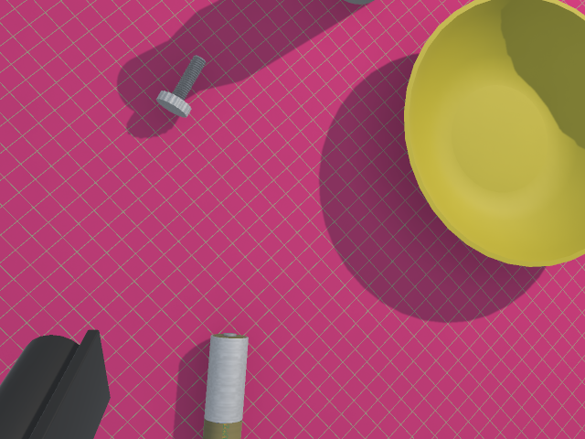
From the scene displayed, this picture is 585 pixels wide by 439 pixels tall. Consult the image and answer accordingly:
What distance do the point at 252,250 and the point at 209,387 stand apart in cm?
8.1

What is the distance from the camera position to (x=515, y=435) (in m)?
0.403

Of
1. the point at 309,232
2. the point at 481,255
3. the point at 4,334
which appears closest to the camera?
the point at 4,334

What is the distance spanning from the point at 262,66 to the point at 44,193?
0.471 feet

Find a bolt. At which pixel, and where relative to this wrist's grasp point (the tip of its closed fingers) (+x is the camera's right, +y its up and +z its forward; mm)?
[182,90], offset (-74, 100, 232)

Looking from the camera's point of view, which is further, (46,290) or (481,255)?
(481,255)

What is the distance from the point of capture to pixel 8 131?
34.6cm

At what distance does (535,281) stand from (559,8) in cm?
17.4

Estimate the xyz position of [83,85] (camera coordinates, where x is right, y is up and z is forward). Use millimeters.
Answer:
(-116, 74, 356)

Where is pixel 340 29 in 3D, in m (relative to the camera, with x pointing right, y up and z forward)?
(0.030, 0.118, 0.392)

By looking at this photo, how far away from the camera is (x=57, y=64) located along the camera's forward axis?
0.353 metres

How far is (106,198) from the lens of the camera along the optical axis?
355mm

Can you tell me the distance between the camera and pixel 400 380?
1.271 feet

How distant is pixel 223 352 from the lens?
0.344 meters

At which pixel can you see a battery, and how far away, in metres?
[225,386], 0.343 metres

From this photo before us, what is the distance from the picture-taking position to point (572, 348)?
41.6 cm

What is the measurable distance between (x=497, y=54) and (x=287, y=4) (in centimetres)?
14.0

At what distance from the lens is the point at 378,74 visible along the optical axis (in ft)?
1.299

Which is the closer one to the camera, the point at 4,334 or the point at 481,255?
the point at 4,334

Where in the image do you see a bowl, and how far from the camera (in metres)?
(525, 130), 0.413 metres
